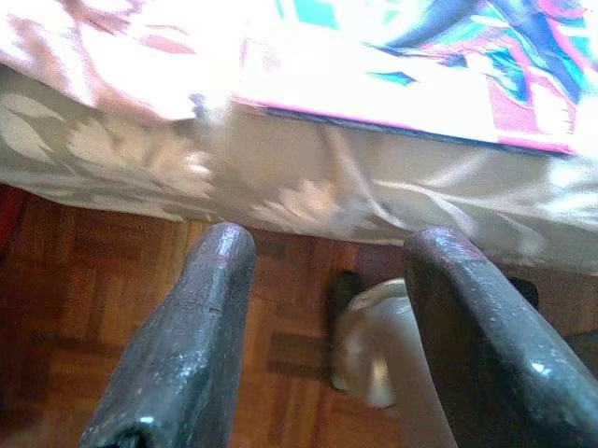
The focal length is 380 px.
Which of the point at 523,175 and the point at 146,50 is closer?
the point at 146,50

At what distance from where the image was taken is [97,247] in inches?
27.24

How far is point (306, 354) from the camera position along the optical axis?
0.691 meters

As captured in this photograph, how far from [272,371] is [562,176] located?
0.598 metres

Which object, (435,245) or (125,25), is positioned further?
(125,25)

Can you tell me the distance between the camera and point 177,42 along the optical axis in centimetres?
19.9

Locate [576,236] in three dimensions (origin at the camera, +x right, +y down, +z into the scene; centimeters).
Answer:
(19.2, 0.9, 25.6)

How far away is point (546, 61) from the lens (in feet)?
0.685

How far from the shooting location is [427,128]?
8.22 inches

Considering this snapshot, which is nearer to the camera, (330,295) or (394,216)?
(394,216)

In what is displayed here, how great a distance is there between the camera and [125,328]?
2.272ft

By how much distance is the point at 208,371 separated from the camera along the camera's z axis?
57 mm

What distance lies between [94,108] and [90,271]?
1.830 ft

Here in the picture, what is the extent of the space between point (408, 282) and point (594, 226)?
0.214 m

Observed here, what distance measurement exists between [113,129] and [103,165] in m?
0.041

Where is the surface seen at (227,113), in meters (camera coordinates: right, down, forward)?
(-0.043, -0.066, 0.224)

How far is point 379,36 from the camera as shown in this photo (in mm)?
207

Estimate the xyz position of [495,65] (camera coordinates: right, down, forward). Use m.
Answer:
(0.110, -0.088, 0.208)

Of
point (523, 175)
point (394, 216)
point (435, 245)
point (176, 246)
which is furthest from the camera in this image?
point (176, 246)

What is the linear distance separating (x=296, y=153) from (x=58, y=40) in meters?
0.136

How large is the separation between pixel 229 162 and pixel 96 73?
0.286 ft

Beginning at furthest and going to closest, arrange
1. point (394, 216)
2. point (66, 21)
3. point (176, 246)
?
point (176, 246), point (394, 216), point (66, 21)

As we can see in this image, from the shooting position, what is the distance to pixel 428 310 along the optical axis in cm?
8.7
